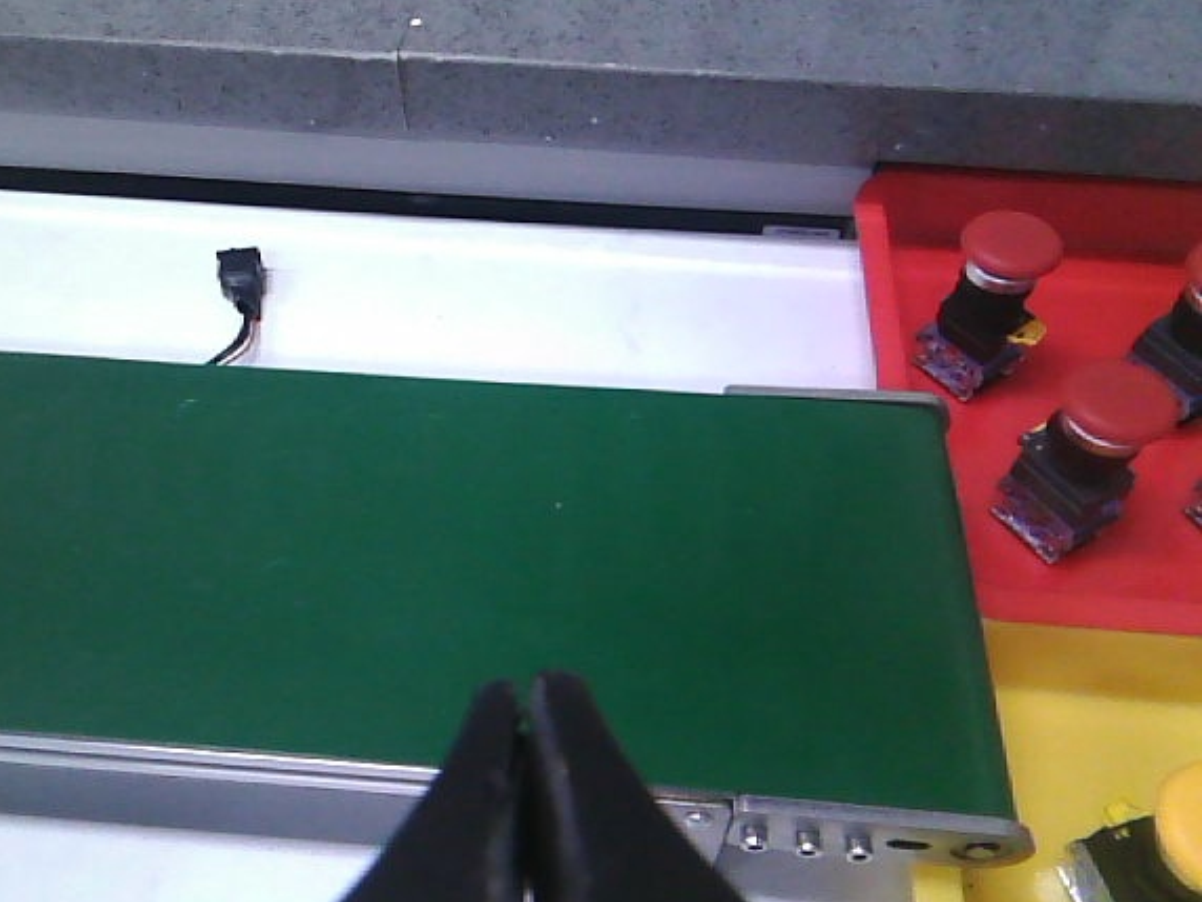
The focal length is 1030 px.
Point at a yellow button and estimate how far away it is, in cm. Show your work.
Pixel: (1182, 793)
Endpoints: (1178, 772), (1178, 875)
Size in pixels = 875 - 772 = 103 px
True size ≈ 2.6 cm
Depth = focal length × true size / size in pixels = 1030 × 2.6 / 103 = 26.0 cm
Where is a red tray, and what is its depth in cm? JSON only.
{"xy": [1129, 232], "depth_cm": 49.1}
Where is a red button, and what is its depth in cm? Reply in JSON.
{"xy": [1013, 247], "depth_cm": 40.2}
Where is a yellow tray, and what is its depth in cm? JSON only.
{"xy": [1102, 705], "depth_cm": 36.8}
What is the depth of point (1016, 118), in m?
0.45
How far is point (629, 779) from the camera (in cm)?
8.9
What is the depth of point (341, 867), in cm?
34.5
